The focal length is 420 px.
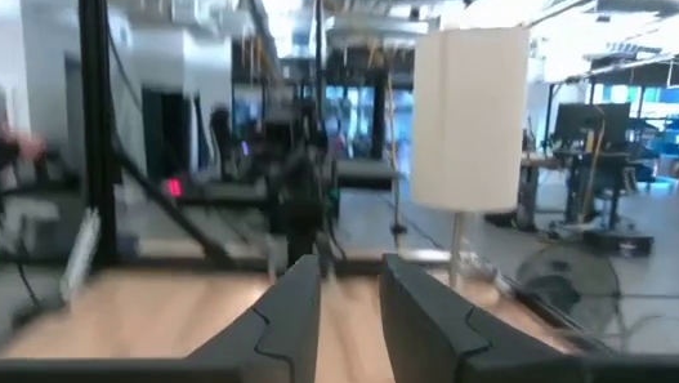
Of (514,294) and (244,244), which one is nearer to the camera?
(514,294)

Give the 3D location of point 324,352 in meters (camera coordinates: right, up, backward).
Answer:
(-0.020, -0.199, -0.511)

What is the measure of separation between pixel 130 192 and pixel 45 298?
0.215 m

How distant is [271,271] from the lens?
2.438 ft

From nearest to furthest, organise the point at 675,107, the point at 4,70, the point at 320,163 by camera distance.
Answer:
the point at 320,163
the point at 4,70
the point at 675,107

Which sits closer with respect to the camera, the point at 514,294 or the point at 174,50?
the point at 514,294

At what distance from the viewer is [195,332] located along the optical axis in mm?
539

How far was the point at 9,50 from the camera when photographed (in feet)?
8.662

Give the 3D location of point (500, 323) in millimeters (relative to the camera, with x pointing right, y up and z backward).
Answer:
(27, -22, -70)

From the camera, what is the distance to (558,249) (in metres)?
2.340

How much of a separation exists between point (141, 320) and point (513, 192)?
1.806ft

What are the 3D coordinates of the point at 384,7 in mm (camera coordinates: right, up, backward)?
(451, 1879, -4336)

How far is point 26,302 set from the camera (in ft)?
1.983

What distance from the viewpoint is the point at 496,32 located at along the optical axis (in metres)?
0.543

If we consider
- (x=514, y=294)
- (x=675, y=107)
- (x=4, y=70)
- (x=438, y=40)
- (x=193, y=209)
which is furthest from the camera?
(x=675, y=107)

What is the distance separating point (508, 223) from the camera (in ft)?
16.570

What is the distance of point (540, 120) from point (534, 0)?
123.4 cm

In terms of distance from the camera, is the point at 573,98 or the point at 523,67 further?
the point at 573,98

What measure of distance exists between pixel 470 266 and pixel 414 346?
2.199 feet

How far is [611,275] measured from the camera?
90.44 inches

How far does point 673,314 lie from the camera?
2851mm

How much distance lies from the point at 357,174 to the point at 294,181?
755 millimetres

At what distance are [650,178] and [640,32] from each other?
1543 millimetres
